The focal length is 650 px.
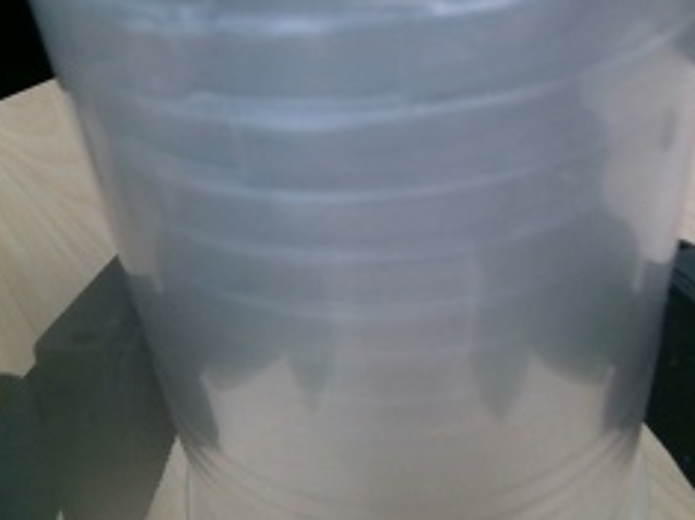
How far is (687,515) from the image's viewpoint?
18.4 centimetres

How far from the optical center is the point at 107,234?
307 mm

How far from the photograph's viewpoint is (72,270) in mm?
291

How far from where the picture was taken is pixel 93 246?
0.302m

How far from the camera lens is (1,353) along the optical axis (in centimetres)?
25.9

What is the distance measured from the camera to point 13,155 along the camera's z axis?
373 mm
